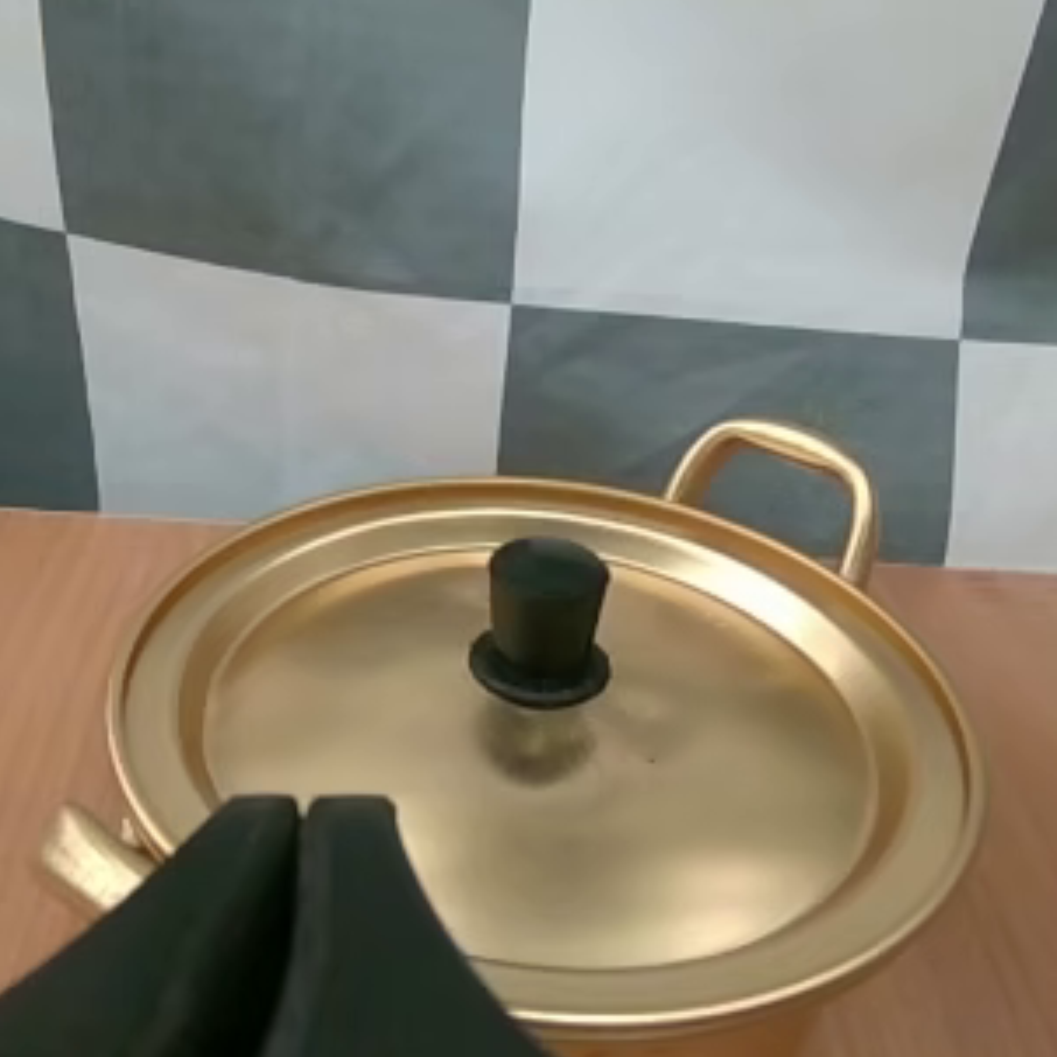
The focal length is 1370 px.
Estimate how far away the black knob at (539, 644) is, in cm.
26.1
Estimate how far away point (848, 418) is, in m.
0.47
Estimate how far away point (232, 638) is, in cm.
29.2
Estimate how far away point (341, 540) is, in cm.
32.1
